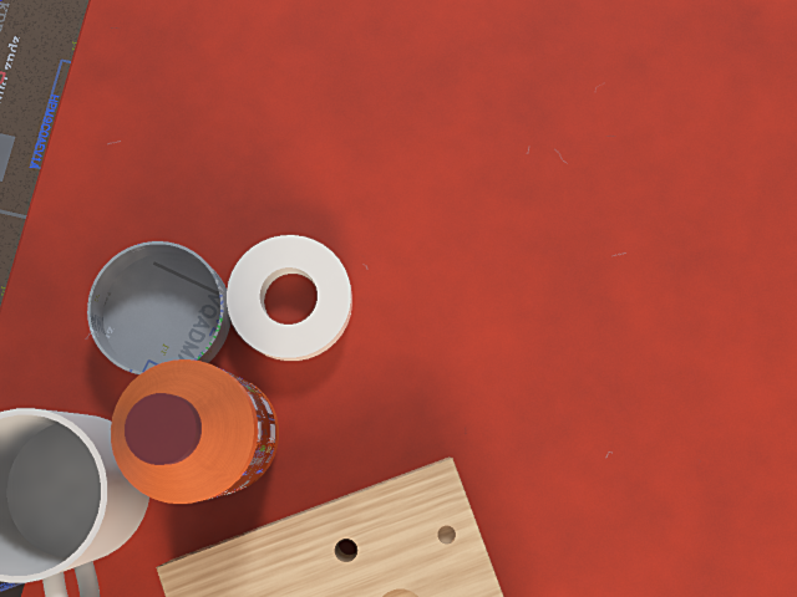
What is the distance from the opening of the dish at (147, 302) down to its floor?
Roughly 24 millimeters.
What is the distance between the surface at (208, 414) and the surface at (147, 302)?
Roughly 149 millimeters.
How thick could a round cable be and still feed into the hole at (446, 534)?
Roughly 9 millimeters.
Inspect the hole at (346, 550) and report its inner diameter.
Roughly 12 millimeters.
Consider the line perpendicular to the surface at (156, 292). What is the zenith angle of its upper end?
Roughly 0°.
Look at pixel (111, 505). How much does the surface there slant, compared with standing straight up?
Roughly 1°.
